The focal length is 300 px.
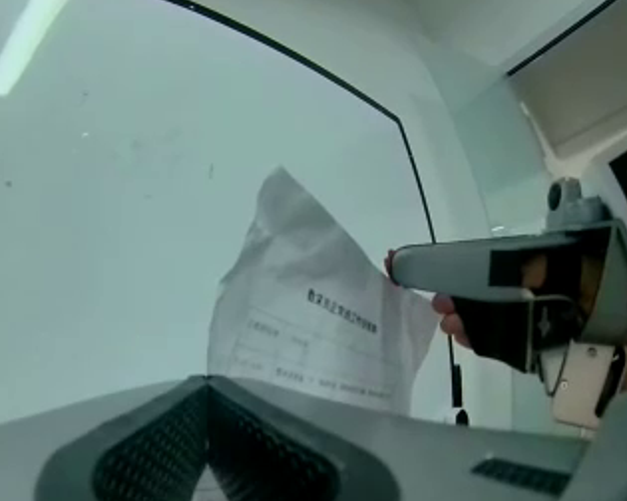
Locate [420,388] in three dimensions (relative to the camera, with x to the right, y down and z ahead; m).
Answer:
(0.193, 0.234, 0.522)

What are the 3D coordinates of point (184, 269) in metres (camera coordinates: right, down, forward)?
(-0.098, 0.016, 0.217)

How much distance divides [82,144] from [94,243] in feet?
0.255

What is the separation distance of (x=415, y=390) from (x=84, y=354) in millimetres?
500

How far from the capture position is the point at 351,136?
492mm

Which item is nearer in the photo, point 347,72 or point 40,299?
point 40,299

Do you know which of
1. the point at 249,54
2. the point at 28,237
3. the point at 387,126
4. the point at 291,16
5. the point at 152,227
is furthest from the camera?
the point at 291,16

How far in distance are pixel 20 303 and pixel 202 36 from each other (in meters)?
0.334

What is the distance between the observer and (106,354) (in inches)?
6.26

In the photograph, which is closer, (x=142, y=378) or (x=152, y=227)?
(x=142, y=378)

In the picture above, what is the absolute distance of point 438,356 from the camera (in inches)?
23.68

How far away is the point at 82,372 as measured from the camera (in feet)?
0.474

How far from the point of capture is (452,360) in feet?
2.145

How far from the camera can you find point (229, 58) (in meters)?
0.310

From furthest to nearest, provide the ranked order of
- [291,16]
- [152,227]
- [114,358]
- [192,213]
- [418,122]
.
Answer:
[418,122]
[291,16]
[192,213]
[152,227]
[114,358]

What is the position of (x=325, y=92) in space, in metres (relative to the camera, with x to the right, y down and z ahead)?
(0.031, -0.254, 0.466)

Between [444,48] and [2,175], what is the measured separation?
2557 millimetres

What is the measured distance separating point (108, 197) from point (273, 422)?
18.6 centimetres

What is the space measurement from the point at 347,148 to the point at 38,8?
0.435 meters

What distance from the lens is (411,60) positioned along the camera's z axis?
5.343 feet

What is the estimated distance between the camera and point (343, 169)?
44.2cm

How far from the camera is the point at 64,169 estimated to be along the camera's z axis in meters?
0.152

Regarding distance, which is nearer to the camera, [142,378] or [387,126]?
[142,378]
